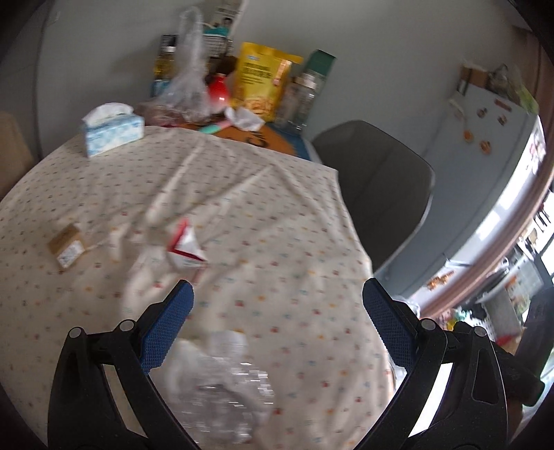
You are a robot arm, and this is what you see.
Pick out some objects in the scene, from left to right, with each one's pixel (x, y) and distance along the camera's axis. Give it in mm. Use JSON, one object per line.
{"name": "blue tissue box", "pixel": [120, 129], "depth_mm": 322}
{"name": "cooking oil bottle", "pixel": [164, 67], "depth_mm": 487}
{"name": "clear plastic bottle", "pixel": [164, 69], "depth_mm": 490}
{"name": "red and white packet", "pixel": [184, 250], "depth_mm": 223}
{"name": "clear plastic bag", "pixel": [185, 99], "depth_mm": 498}
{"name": "red bottle", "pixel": [219, 93], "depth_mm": 573}
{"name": "crumpled white tissue", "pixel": [242, 118], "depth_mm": 629}
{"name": "yellow food bag", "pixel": [262, 71], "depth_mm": 582}
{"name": "clear plastic bottle", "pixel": [299, 96], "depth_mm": 656}
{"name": "gray chair", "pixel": [386, 188], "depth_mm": 644}

